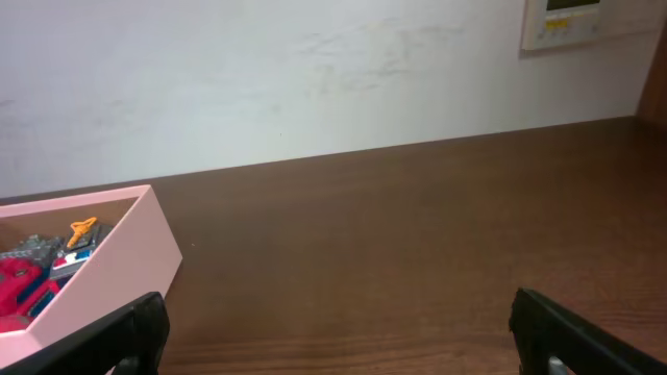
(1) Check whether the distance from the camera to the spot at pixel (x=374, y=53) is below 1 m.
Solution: Yes.
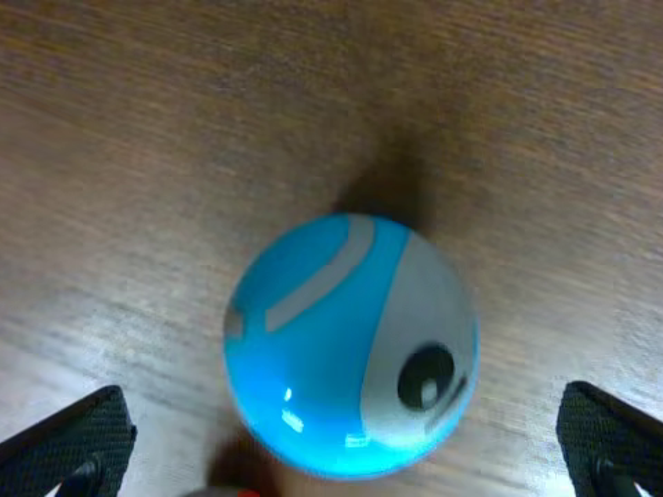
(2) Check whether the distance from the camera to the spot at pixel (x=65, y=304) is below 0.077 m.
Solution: No.
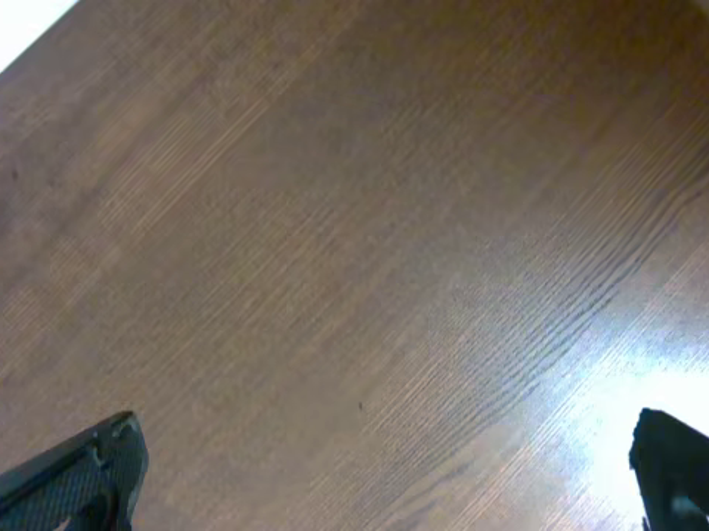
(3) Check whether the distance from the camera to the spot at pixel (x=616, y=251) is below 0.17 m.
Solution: No.
